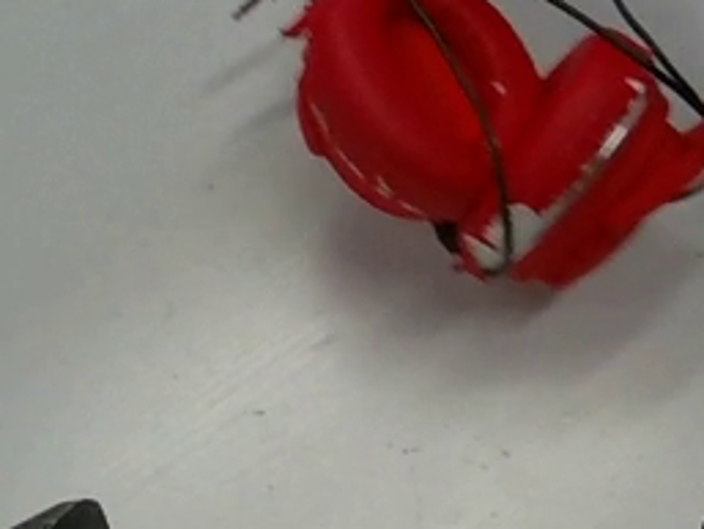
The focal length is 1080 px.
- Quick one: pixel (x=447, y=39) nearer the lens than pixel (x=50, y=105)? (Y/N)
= Y.
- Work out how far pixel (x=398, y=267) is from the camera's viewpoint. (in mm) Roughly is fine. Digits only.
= 418
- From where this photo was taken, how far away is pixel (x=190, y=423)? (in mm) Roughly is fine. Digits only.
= 388
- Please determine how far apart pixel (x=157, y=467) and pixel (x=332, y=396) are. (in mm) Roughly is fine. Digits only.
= 67
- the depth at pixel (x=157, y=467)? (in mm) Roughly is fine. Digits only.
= 379
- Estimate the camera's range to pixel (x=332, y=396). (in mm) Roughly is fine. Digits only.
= 391
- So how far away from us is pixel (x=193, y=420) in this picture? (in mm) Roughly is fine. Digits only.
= 388
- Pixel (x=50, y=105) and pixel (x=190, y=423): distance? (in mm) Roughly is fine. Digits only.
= 157
